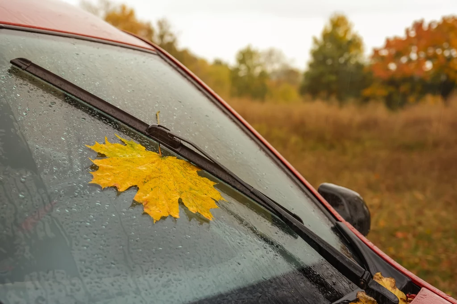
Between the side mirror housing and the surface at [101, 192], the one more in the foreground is the surface at [101, 192].
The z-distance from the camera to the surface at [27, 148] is 4.3 feet.
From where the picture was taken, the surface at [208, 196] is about 4.6 feet away.
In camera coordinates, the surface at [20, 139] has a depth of 4.3 feet.
